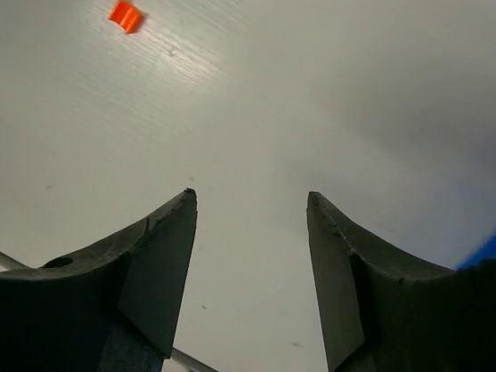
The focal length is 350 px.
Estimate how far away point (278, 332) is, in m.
0.34
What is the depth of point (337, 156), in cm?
26.9
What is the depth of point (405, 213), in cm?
27.8
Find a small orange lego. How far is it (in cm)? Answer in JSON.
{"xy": [124, 13], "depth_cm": 25.2}
